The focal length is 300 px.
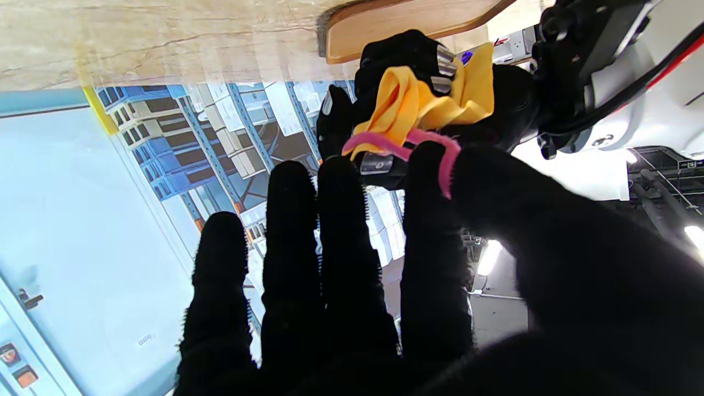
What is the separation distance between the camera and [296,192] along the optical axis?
0.380 ft

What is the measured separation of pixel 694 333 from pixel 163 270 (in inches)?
20.14

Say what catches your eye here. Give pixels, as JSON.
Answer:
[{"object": "pink cord", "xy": [424, 136]}]

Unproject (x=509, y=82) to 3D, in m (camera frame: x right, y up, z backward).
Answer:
(0.092, 0.067, -0.174)

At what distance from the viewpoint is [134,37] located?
0.294 m

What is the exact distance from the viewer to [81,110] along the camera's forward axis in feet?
1.275

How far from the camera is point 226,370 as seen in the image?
0.279ft

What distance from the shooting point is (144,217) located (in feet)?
1.386

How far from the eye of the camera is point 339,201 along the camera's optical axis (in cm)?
11.7

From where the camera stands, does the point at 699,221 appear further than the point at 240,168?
Yes

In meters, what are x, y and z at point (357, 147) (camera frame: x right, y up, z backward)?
(0.003, 0.023, -0.138)

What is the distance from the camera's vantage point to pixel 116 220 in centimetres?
39.8

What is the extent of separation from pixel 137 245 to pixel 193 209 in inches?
3.55

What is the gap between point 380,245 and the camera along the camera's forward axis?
848mm

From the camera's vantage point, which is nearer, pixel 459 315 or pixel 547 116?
pixel 459 315

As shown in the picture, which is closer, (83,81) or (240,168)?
(83,81)

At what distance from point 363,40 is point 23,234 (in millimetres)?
514

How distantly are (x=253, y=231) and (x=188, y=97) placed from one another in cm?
25.3
